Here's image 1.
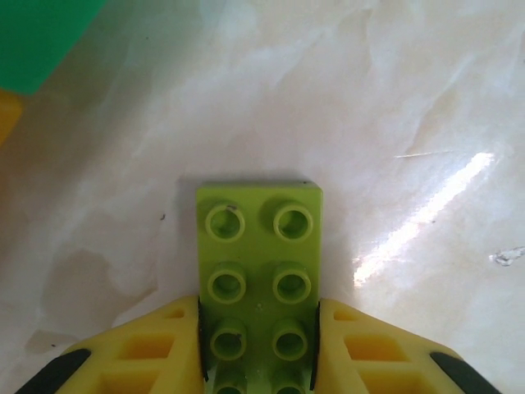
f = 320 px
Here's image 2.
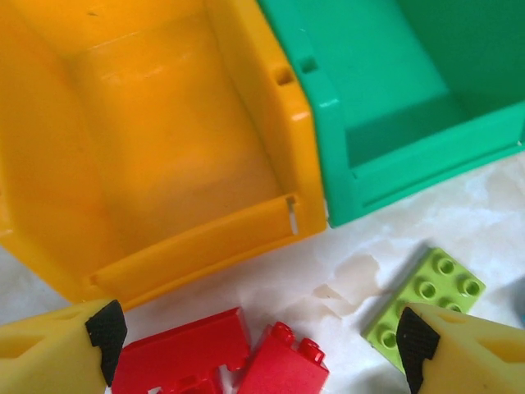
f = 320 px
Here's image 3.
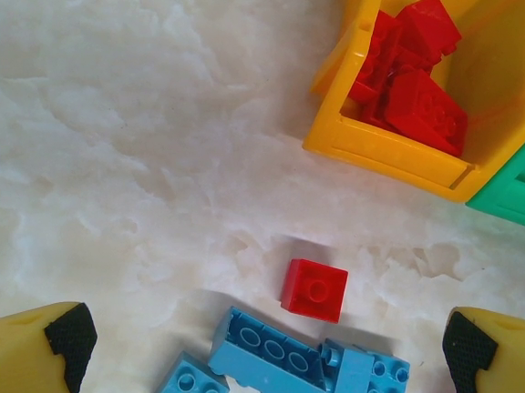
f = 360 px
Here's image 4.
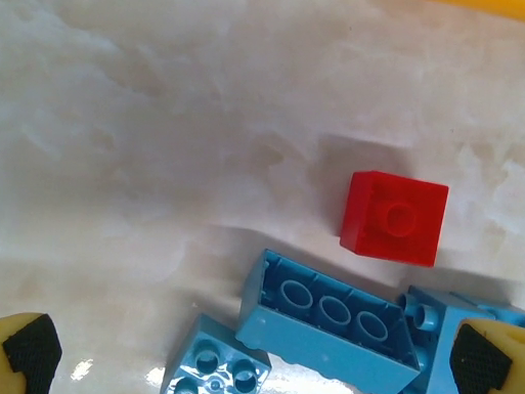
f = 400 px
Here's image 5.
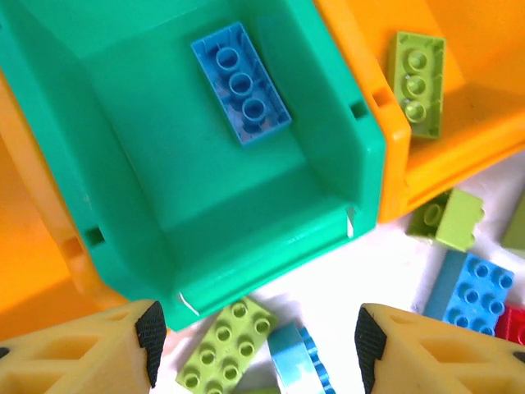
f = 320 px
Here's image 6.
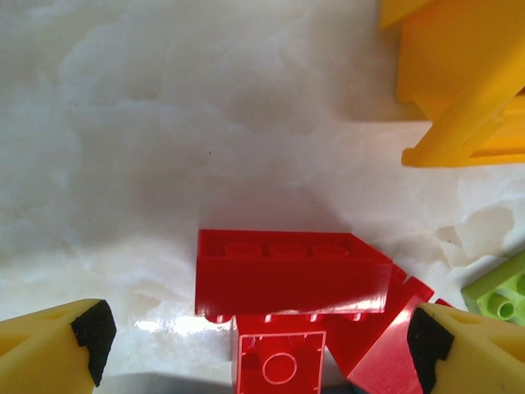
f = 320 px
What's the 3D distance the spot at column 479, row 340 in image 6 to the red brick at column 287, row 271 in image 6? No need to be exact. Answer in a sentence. As the crow flies, the spot at column 479, row 340 in image 6 to the red brick at column 287, row 271 in image 6 is 50 millimetres.
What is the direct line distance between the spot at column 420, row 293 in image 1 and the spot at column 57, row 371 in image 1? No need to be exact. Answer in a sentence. The real-world distance between the spot at column 420, row 293 in image 1 and the spot at column 57, row 371 in image 1 is approximately 94 millimetres.
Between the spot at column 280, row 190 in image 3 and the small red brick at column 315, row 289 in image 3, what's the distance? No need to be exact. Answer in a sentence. Measured in 3D, the distance from the spot at column 280, row 190 in image 3 to the small red brick at column 315, row 289 in image 3 is 69 millimetres.
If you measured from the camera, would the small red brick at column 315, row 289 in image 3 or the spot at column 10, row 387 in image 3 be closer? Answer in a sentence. Depth-wise, of the small red brick at column 315, row 289 in image 3 and the spot at column 10, row 387 in image 3, the nearer is the spot at column 10, row 387 in image 3.
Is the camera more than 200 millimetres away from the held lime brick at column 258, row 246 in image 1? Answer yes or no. no
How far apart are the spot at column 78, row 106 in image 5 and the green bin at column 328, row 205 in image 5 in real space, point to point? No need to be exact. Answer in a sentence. The vector from the spot at column 78, row 106 in image 5 to the green bin at column 328, row 205 in image 5 has a length of 131 millimetres.
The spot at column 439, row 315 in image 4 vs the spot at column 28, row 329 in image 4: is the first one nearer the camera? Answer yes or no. no
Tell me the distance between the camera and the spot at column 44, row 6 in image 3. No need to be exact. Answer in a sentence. The spot at column 44, row 6 in image 3 is at a depth of 228 millimetres.
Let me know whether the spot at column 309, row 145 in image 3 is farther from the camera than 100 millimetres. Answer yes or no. yes
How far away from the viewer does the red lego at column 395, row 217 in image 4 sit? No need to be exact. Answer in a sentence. The camera depth at the red lego at column 395, row 217 in image 4 is 154 millimetres.
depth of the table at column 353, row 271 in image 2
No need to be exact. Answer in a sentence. Seen from the camera, the table at column 353, row 271 in image 2 lies at a depth of 181 millimetres.
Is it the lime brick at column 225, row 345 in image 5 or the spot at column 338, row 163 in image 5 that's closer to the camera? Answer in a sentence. Checking the lime brick at column 225, row 345 in image 5 against the spot at column 338, row 163 in image 5, the one with less depth is the spot at column 338, row 163 in image 5.
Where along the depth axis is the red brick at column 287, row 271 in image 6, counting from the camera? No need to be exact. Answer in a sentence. From the lens, the red brick at column 287, row 271 in image 6 is about 100 millimetres away.
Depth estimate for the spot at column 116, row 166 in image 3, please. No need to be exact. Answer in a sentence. The range from the camera to the spot at column 116, row 166 in image 3 is 222 millimetres.
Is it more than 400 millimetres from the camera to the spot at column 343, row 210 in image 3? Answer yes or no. no
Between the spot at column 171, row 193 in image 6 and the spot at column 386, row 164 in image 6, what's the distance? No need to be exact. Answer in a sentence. The actual distance between the spot at column 171, row 193 in image 6 and the spot at column 386, row 164 in image 6 is close to 88 millimetres.
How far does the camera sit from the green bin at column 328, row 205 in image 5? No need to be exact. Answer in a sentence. The range from the camera to the green bin at column 328, row 205 in image 5 is 165 millimetres.
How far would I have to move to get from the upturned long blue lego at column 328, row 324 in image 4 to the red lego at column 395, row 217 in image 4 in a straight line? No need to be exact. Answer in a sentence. Measured in 3D, the distance from the upturned long blue lego at column 328, row 324 in image 4 to the red lego at column 395, row 217 in image 4 is 47 millimetres.
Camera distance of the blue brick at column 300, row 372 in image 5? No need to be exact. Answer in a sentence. In camera coordinates, the blue brick at column 300, row 372 in image 5 has a depth of 171 millimetres.
